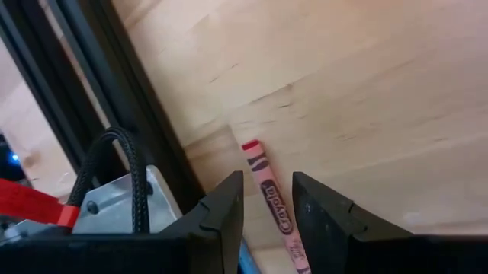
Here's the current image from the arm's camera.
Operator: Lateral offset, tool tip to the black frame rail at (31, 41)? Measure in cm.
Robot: 13.4 left
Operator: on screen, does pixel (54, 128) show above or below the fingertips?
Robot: above
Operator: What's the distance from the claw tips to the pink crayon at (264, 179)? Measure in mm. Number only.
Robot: 12
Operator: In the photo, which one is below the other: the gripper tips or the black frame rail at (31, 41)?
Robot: the gripper tips
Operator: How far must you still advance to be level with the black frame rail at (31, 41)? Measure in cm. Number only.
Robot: 5.5
